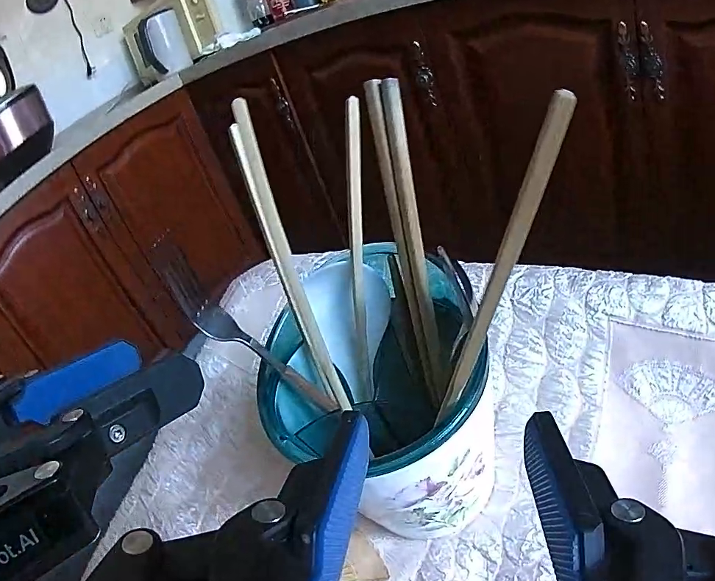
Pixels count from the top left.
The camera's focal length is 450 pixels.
depth of point (240, 234) (mm)	1488
depth of point (74, 156) (mm)	995
depth of point (560, 118) (mm)	125
depth of point (671, 178) (mm)	731
depth of point (221, 546) (mm)	68
depth of point (396, 460) (mm)	182
est. distance point (671, 178) to point (240, 234) (mm)	1264
point (396, 460) / point (293, 525) distance (mm)	115
